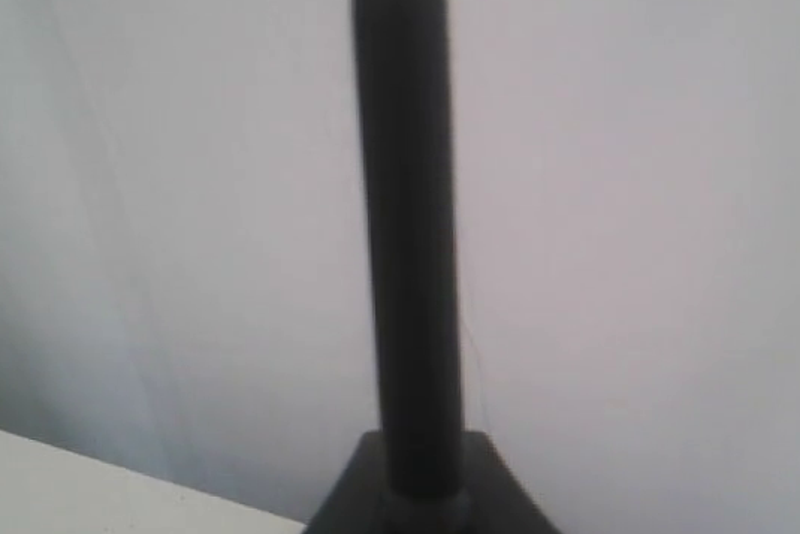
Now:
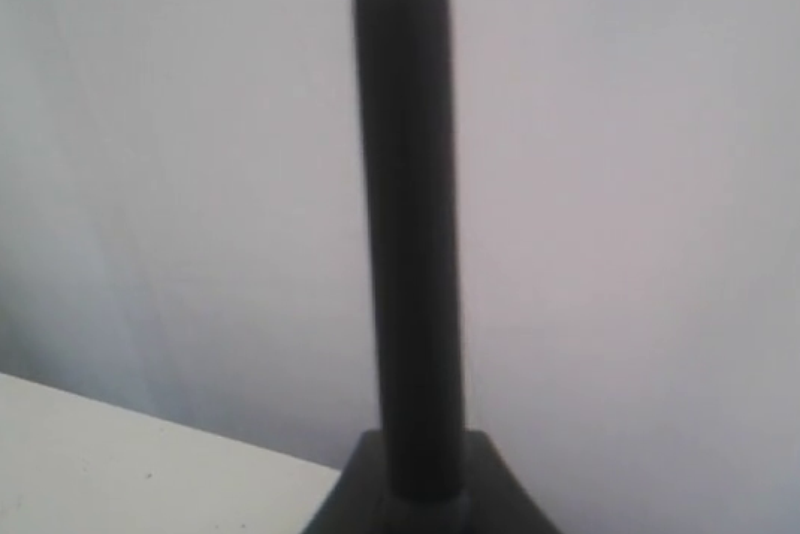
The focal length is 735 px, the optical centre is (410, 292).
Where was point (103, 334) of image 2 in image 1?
[120, 397]
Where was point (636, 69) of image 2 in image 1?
[635, 154]
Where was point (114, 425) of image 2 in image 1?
[129, 491]
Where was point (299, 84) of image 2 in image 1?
[316, 162]
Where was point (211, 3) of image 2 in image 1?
[234, 88]
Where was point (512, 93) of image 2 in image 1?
[518, 174]
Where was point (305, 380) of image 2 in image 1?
[318, 445]
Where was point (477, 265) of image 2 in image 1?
[487, 335]
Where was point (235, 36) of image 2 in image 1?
[256, 118]
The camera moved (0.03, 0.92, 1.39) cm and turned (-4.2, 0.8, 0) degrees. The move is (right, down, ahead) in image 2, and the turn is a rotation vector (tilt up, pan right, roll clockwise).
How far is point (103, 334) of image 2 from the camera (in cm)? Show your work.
Same point in image 1: (120, 397)
Lens distortion: small
With the camera's turn undone = (120, 397) rotated by (4.2, -0.8, 0) degrees = (110, 343)
Shift in y = 343 − 334 = 9 px, too small to triangulate
Estimated depth ≈ 71.9 cm
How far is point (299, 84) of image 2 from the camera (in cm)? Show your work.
Same point in image 1: (316, 162)
Lens distortion: small
With the camera's turn undone = (316, 162) rotated by (4.2, -0.8, 0) degrees = (304, 105)
Shift in y = 105 − 84 = 21 px
Pixels from centre = 105 − 292 = -187 px
Depth = (focal length × move down − pixels from centre × move ahead) ÷ shift = (735 × 0.92 − (-187) × 1.39) ÷ 21 = (676.2 − (-259.93)) ÷ 21 = 936.13 ÷ 21 = 44.6 cm
